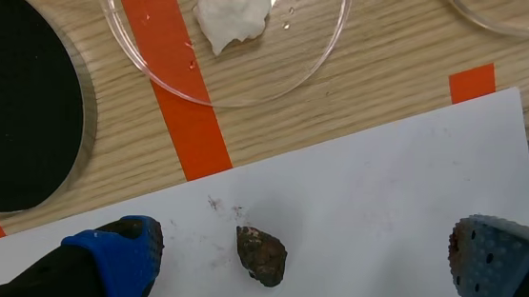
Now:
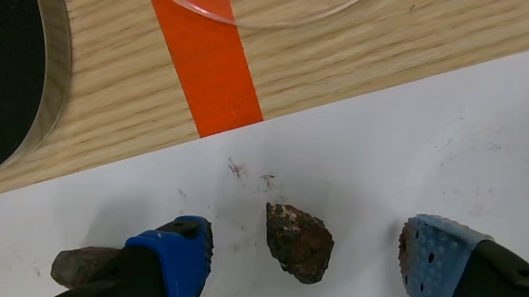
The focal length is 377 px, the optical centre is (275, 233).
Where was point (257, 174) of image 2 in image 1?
[229, 206]
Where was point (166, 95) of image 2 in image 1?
[163, 153]
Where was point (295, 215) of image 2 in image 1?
[257, 233]
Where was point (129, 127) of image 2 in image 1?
[135, 175]
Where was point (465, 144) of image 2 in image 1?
[374, 179]
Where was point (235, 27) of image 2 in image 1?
[212, 107]
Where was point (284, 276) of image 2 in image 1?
[253, 283]
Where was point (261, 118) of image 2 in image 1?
[231, 166]
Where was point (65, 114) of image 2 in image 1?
[88, 167]
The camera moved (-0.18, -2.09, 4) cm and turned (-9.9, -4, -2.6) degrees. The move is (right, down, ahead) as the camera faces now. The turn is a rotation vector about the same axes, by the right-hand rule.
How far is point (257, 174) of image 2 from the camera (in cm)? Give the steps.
In image 1: (229, 206)
Lens distortion: small
Without the rotation = (229, 206) rotated by (9.9, 4, 2.6) degrees = (257, 138)
Disparity in y = 138 − 174 = -36 px
Pixels from centre = 138 − 233 = -95 px
Depth = (focal length × move down − pixels from centre × move ahead) / disparity = (377 × (-2.09) − (-95) × 4) / (-36) = (-787.93 − (-380)) / (-36) = -407.93 / (-36) = 11.3 cm
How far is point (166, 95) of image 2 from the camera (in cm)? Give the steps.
In image 1: (163, 153)
Lens distortion: small
Without the rotation = (163, 153) rotated by (9.9, 4, 2.6) degrees = (191, 79)
Disparity in x = 191 − 166 = 25 px
Pixels from centre = 191 − 275 = -84 px
Depth = (focal length × move right − pixels from centre × move ahead) / disparity = (377 × (-0.18) − (-84) × 4) / 25 = (-67.86 − (-336)) / 25 = 268.14 / 25 = 10.7 cm
